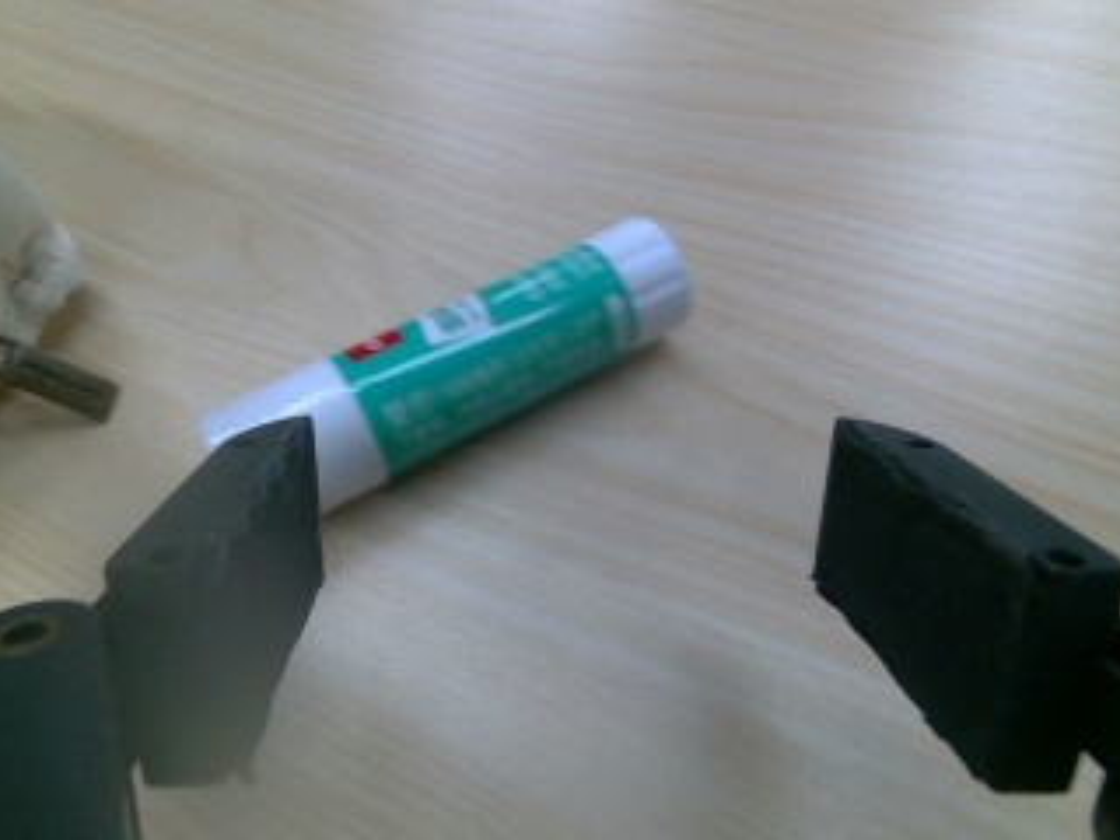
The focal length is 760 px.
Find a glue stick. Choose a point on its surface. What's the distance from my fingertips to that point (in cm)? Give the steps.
Where the fingertips would meet: pixel (562, 478), depth ≈ 11.2 cm
Glue stick: pixel (407, 393), depth ≈ 13.7 cm
Forward = object depth - fingertip depth = 13.7 - 11.2 = 2.5 cm
Right of the fingertips ≈ -2.6 cm
Down from the fingertips ≈ -1.3 cm
Distance = sqrt(forward^2 + right^2 + down^2) = sqrt(2.5^2 + (-2.6)^2 + (-1.3)^2) = 3.8 cm
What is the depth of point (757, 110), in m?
0.221
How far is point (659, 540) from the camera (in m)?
0.145
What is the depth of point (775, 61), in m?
0.235
